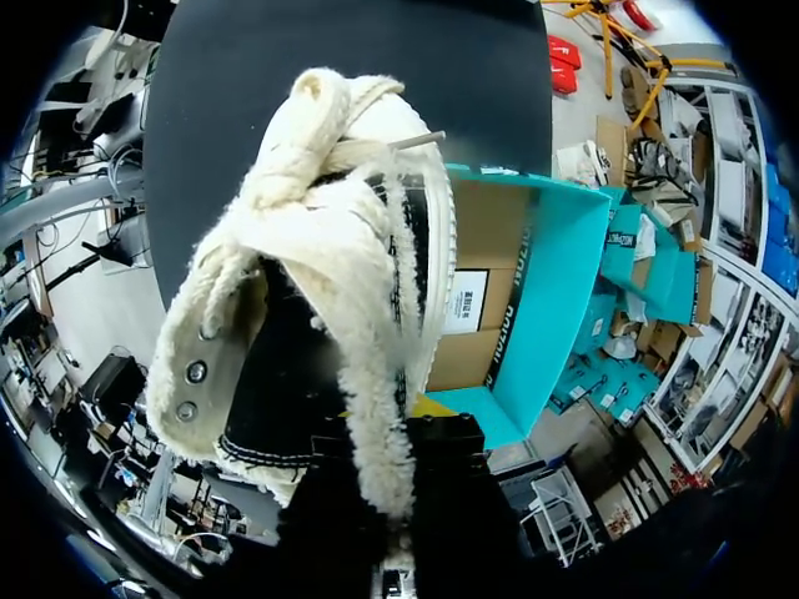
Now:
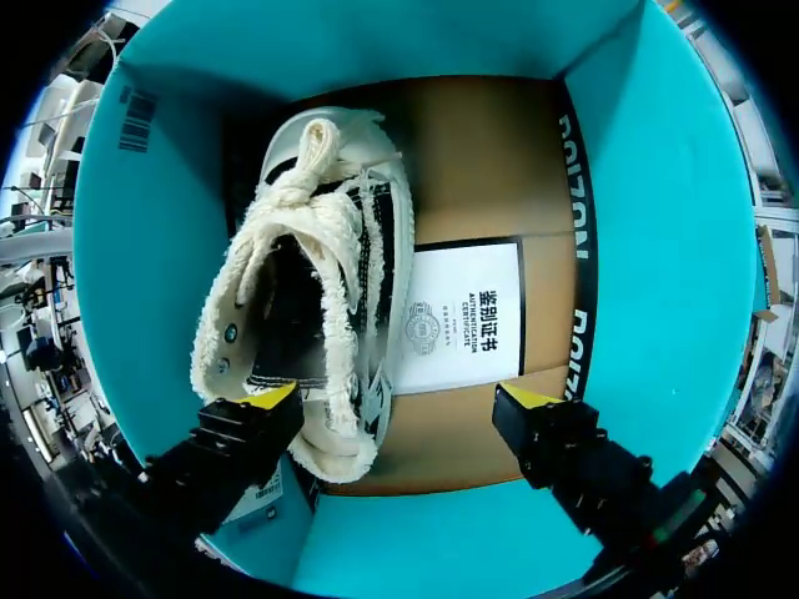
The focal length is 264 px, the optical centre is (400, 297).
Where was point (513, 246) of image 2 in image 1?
[485, 272]
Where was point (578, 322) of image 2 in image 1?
[509, 311]
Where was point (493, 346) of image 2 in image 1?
[467, 316]
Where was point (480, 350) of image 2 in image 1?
[461, 317]
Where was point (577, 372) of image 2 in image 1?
[505, 334]
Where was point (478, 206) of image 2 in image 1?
[473, 253]
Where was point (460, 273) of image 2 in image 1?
[458, 282]
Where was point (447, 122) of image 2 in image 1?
[470, 208]
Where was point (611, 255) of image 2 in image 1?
[529, 288]
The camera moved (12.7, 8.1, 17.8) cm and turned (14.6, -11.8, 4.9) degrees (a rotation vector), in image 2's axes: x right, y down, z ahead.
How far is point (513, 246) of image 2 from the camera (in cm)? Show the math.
Same point in image 1: (485, 272)
Lens distortion: too large to triangulate
Depth by eye ≈ 17.8 cm
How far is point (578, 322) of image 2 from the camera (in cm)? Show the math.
Same point in image 1: (509, 311)
Lens distortion: too large to triangulate
Depth by eye ≈ 17.0 cm
